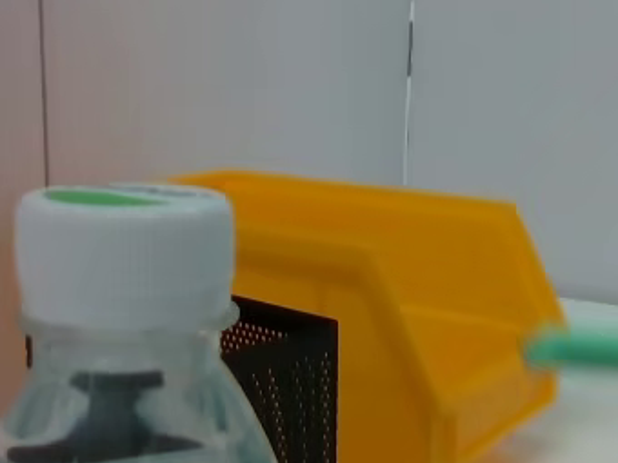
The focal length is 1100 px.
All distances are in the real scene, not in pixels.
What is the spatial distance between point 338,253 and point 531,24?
0.467 m

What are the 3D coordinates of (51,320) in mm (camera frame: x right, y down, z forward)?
(-36, 13, 161)

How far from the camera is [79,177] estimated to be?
0.598 m

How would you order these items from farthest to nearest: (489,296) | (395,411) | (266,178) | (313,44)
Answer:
(313,44)
(266,178)
(489,296)
(395,411)

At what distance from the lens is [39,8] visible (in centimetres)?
56.5

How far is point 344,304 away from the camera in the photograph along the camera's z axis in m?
0.443

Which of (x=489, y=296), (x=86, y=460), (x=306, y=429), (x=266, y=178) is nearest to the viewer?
(x=86, y=460)

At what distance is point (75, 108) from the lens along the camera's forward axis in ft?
1.935

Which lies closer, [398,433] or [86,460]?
[86,460]

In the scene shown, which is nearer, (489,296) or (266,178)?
(489,296)

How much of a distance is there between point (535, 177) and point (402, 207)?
0.325 m

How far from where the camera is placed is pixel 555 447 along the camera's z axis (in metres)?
0.547

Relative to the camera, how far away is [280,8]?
0.735m

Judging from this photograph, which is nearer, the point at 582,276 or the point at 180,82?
the point at 180,82

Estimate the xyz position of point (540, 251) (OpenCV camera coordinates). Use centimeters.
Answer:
(18.3, 1.6, 86.7)

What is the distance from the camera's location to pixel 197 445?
0.166 metres

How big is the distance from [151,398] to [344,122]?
2.193ft

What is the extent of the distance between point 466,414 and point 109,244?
0.309 metres

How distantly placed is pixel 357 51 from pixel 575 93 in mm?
169

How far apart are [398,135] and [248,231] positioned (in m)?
0.453

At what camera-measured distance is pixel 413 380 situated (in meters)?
0.429

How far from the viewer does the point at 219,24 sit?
682mm

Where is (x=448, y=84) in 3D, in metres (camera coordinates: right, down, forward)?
(0.111, -0.118, 0.882)
